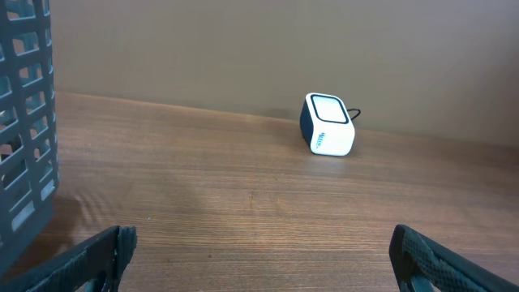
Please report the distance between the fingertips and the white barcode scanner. 17.3 in
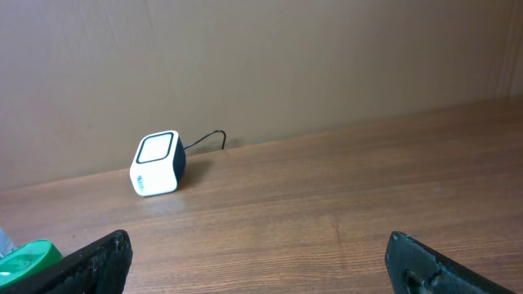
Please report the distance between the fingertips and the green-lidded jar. 13.0 in
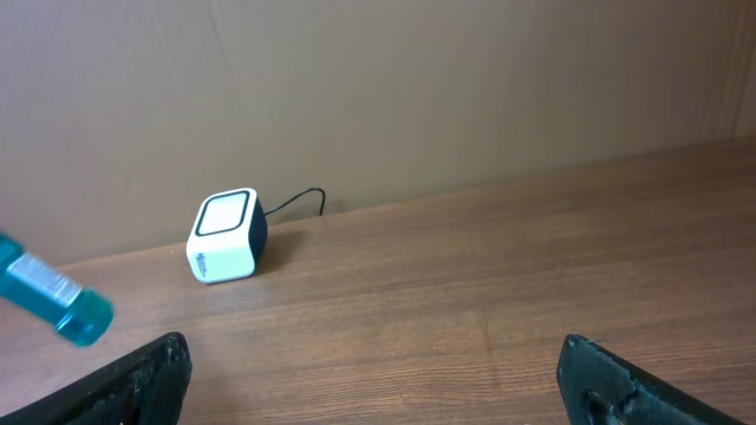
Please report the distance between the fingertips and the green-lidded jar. 13.4 in
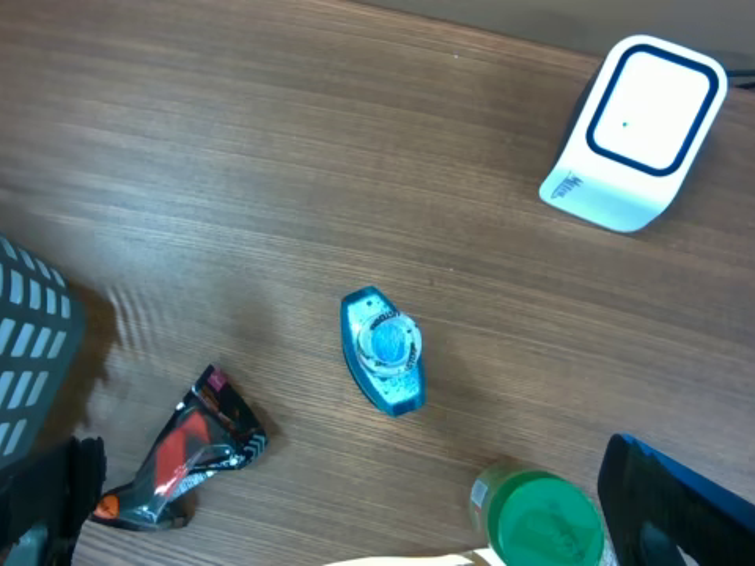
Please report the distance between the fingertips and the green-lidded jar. 10.6 in
